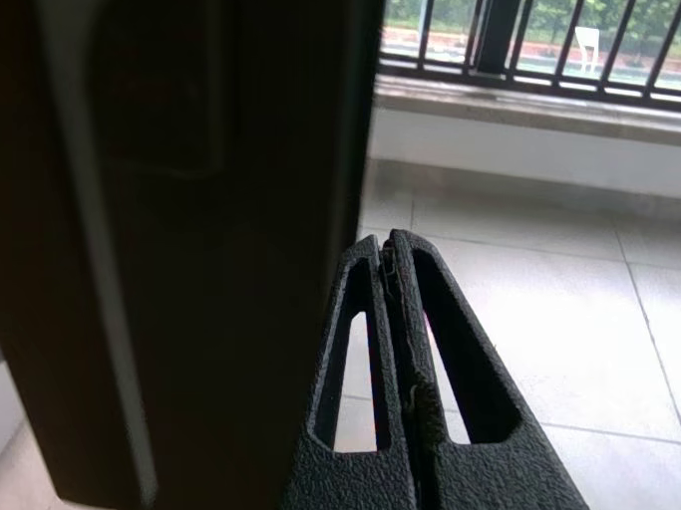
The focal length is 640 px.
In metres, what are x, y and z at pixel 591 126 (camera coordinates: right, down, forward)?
(0.713, -0.366, 1.839)

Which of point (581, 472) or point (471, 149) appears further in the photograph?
point (471, 149)

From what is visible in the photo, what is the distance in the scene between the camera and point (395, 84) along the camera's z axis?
75.78 inches

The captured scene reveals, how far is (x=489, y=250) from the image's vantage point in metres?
1.75

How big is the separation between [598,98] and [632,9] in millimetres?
260

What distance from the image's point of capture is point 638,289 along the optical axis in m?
1.69

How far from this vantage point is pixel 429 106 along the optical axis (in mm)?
1863

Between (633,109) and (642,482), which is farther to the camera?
(633,109)

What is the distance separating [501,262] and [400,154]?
47.5 cm

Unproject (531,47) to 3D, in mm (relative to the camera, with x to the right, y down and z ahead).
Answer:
(565, -615, 1919)

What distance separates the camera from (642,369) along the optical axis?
1.48 meters

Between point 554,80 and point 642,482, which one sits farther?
point 554,80

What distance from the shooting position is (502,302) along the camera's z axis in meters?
1.60

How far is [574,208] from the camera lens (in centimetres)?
190.8

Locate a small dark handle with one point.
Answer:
(153, 63)

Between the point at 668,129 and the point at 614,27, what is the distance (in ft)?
1.08

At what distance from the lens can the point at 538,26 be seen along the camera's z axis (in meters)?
1.87

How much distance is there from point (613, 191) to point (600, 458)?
93.4 centimetres
